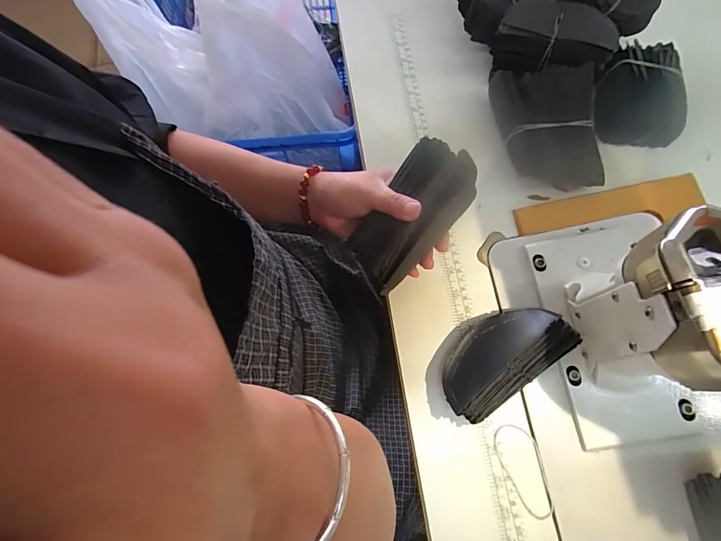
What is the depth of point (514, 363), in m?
0.320
